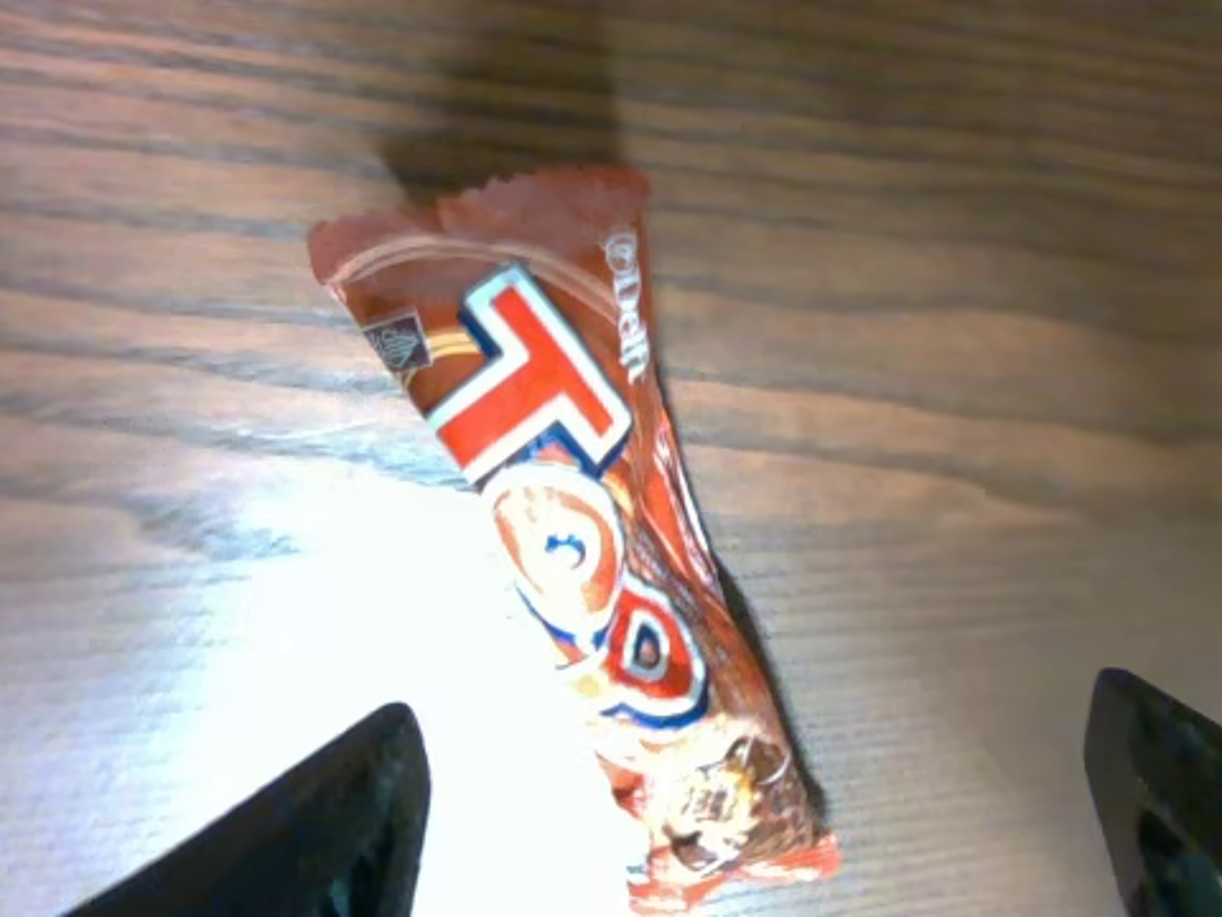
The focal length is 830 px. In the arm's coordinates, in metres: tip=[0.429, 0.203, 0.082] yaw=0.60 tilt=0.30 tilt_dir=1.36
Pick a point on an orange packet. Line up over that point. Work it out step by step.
Orange packet: at (490, 284)
Going straight down, the gripper lands at: (649, 534)
Gap right in the picture ≈ -0.026 m
Gap up in the picture ≈ 0.052 m
Picture right, in the arm's axes = (cos(yaw), sin(yaw)) = (cos(0.60), sin(0.60)) = (0.825, 0.565)
Picture up, in the arm's axes = (-sin(yaw), cos(yaw)) = (-0.565, 0.825)
Move = gap right * picture right + gap up * picture up = -0.026 * (0.825, 0.565) + 0.052 * (-0.565, 0.825) = (-0.051, 0.028) m
New position = tip + move = (0.429, 0.203) + (-0.051, 0.028) = (0.378, 0.231) m
Length of the move = sqrt((-0.051)^2 + 0.028^2) = 0.058 m
Lined up before the move (within 0.02 m)? 0.058 >= 0.02, so no
